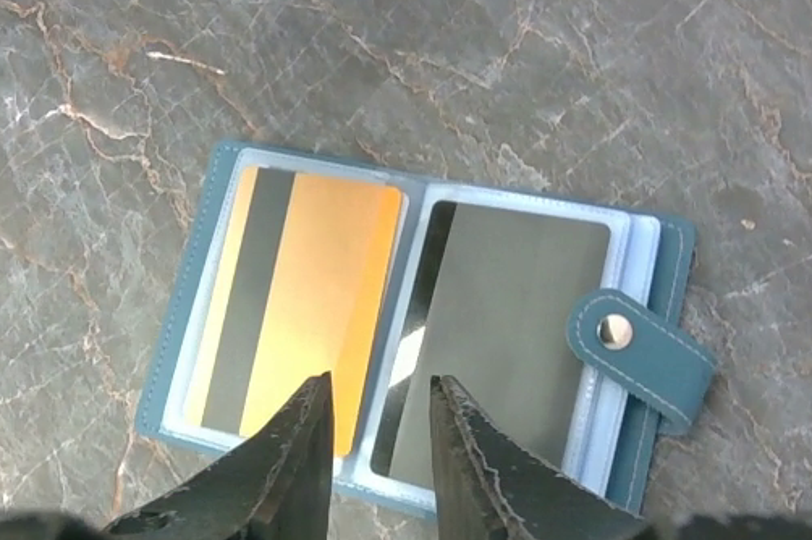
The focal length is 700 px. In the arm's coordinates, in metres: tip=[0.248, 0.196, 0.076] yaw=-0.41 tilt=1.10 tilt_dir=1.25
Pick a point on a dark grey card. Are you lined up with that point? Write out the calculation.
Dark grey card: at (518, 261)
Spot straight below the gripper: (418, 407)
Offset right in the picture ~ 0.031 m
Offset up in the picture ~ 0.042 m
Picture right, in the arm's axes = (cos(yaw), sin(yaw)) = (cos(-0.41), sin(-0.41)) = (0.917, -0.399)
Picture up, in the arm's axes = (-sin(yaw), cos(yaw)) = (0.399, 0.917)
Move = offset right * picture right + offset up * picture up = 0.031 * (0.917, -0.399) + 0.042 * (0.399, 0.917) = (0.045, 0.026) m
Target = tip + move = (0.248, 0.196) + (0.045, 0.026) = (0.293, 0.222) m
Distance to move = sqrt(0.045**2 + 0.026**2) = 0.052 m
Lined up (within 0.02 m)? 0.052 >= 0.02, so no
